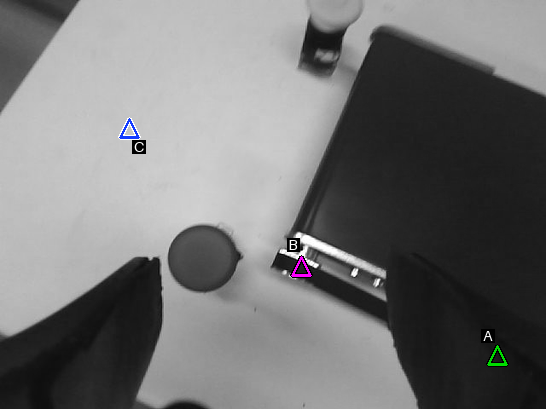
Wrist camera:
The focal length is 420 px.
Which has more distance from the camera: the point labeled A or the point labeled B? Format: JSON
{"estimate": "point labeled B"}

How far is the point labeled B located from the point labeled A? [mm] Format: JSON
{"estimate_mm": 171}

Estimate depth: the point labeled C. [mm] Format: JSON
{"estimate_mm": 323}

